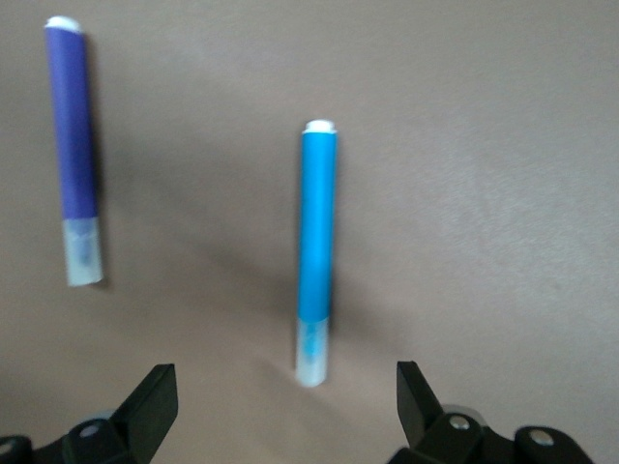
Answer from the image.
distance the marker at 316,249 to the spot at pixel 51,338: 0.165m
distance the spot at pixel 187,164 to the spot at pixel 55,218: 0.081m
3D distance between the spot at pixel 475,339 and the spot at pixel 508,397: 0.037m
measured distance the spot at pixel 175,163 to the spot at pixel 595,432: 0.259m
